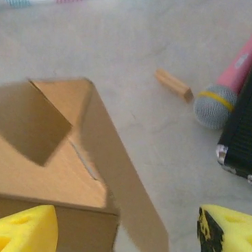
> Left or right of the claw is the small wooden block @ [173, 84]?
right
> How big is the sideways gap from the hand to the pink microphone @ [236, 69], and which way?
14.1 centimetres to the right
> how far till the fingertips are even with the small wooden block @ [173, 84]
approximately 29.1 centimetres
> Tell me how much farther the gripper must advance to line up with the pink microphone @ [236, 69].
approximately 26.3 centimetres
